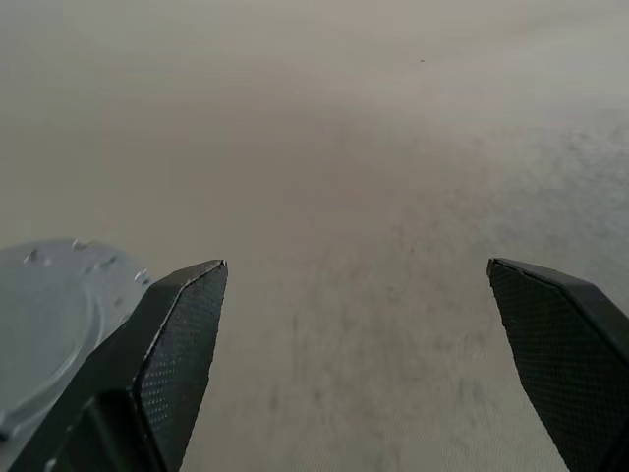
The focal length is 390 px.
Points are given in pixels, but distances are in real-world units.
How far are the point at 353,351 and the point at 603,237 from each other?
153 mm

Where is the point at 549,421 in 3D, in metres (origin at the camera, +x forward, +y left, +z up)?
(0.074, -0.045, -0.036)

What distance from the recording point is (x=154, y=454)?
0.199 ft

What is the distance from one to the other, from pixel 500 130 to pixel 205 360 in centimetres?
26.8

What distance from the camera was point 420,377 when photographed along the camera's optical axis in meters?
0.14

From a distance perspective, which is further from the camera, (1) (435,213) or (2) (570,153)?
(2) (570,153)

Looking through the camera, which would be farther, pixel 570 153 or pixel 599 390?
pixel 570 153

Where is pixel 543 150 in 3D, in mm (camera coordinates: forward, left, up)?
(257, -153, 59)

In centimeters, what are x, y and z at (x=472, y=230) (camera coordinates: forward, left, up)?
(20.2, -8.2, 0.4)

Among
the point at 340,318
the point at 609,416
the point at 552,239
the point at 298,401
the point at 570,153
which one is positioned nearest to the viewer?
the point at 609,416

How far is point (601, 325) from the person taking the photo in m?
0.06

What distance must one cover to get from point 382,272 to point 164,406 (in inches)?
5.00

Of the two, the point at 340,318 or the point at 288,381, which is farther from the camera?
the point at 340,318

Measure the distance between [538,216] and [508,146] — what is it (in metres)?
0.07

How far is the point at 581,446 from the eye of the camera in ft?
0.22

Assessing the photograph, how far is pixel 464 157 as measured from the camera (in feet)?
0.82

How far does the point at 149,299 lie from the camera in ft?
0.23

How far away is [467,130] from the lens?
0.27 meters

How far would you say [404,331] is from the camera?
0.508 ft

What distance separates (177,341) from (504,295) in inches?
2.97

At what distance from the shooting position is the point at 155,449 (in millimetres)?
61

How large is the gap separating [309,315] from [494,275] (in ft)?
0.27

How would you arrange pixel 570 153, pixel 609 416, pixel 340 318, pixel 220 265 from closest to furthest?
1. pixel 609 416
2. pixel 220 265
3. pixel 340 318
4. pixel 570 153
